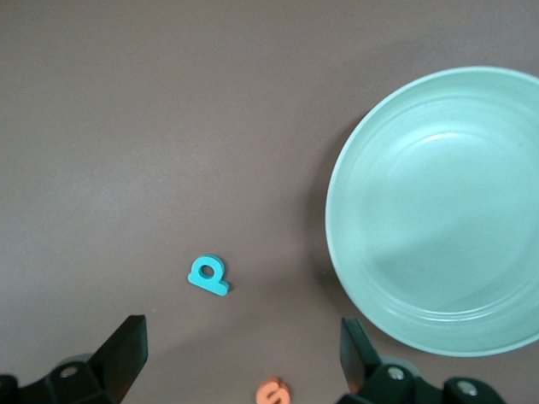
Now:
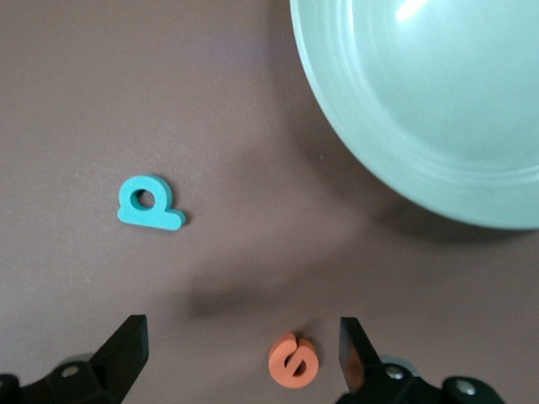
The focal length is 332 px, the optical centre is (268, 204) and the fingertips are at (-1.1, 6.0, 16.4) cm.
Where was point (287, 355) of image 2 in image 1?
[270, 392]
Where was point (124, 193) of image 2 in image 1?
[195, 265]
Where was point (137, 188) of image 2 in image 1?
[205, 264]
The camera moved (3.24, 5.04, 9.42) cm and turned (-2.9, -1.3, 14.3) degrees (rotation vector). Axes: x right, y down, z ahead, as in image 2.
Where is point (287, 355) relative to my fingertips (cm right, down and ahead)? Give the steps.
In image 1: (270, 392)
Lens distortion: small
Without the rotation = (270, 392) rotated by (2.9, 1.3, -14.3) degrees = (321, 364)
Disparity in x = 321 − 287 = 34 px
Pixels from centre = 321 − 268 = 53 px
Depth = (focal length × move right − pixels from centre × move ahead) / disparity = (332 × 3.24 − 53 × 9.42) / 34 = (1075.68 − 499.26) / 34 = 576.42 / 34 = 17.0 cm
Right of the camera = (x − centre x) × depth / focal length = (287 − 268) × 17.0 / 332 = 1.0 cm
Down from the camera = (y − centre y) × depth / focal length = (355 − 204) × 17.0 / 332 = 7.7 cm
From the fingertips = (right, down, depth) − fingertips = (1.0, 7.7, 17.0) − (-1.1, 6.0, 16.4) = (2.1, 1.7, 0.6) cm
Between the fingers? no
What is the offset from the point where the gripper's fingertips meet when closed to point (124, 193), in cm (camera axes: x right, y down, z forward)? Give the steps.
In image 1: (195, 265)
Lens distortion: small
Without the rotation = (195, 265) rotated by (2.9, 1.3, -14.3) degrees = (218, 263)
Disparity in x = 218 − 124 = 94 px
Pixels from centre = 218 − 268 = -50 px
Depth = (focal length × move right − pixels from centre × move ahead) / disparity = (332 × 3.24 − (-50) × 9.42) / 94 = (1075.68 − (-471)) / 94 = 1546.68 / 94 = 16.5 cm
Right of the camera = (x − centre x) × depth / focal length = (124 − 268) × 16.5 / 332 = -7.2 cm
Down from the camera = (y − centre y) × depth / focal length = (193 − 204) × 16.5 / 332 = -0.5 cm
From the fingertips = (right, down, depth) − fingertips = (-7.2, -0.5, 16.5) − (-1.1, 6.0, 16.4) = (-6.1, -6.5, 0.1) cm
Between the fingers? no
